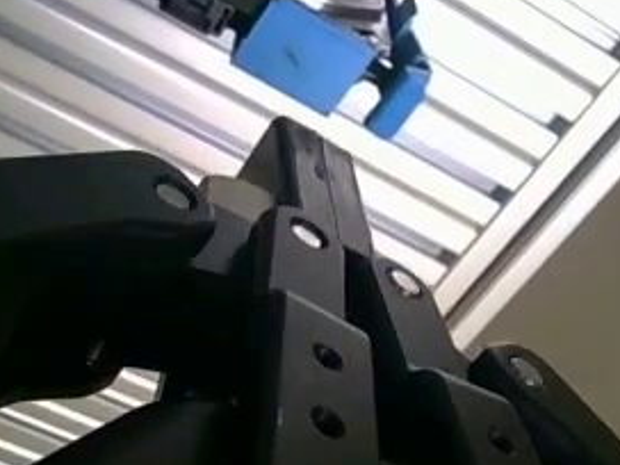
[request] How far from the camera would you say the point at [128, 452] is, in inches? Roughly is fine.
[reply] About 3 inches from the camera.
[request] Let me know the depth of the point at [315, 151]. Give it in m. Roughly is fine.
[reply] Somewhere near 0.15 metres.
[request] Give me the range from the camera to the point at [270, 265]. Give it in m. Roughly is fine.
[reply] I'd say 0.11 metres.
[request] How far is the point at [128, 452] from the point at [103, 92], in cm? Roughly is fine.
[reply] It's about 31 centimetres.
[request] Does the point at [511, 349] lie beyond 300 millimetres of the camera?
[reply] No
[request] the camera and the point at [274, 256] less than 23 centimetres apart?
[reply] Yes
